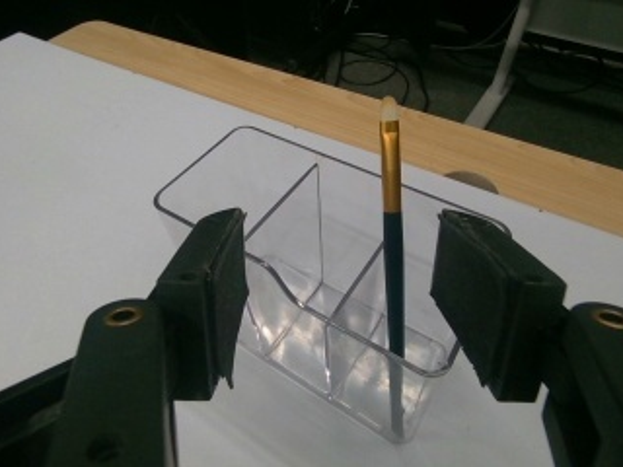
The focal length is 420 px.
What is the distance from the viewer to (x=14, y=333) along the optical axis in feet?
0.813

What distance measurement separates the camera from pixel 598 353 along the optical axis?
6.0cm

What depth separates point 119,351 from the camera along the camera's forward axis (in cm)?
6.1

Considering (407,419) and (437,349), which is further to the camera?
(437,349)

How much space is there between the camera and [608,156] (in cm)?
136.4

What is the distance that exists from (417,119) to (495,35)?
1549 mm

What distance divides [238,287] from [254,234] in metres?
0.075

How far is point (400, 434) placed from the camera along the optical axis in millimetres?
190

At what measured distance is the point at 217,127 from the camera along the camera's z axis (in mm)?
369

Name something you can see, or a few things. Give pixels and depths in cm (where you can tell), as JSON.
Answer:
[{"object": "brush", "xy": [392, 242], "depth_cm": 17.0}, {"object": "clear organizer", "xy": [217, 179]}]

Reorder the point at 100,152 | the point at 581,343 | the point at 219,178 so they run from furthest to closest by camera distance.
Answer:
the point at 100,152 > the point at 219,178 > the point at 581,343

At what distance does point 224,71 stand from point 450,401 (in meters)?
0.401

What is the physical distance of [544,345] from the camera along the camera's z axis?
0.074 m

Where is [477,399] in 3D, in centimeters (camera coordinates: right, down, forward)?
(8.4, 8.4, 21.3)

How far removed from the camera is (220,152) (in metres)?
0.192

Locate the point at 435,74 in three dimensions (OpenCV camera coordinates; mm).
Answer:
(491, -633, 1685)

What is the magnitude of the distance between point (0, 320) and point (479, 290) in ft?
0.930

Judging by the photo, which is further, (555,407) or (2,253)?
(2,253)
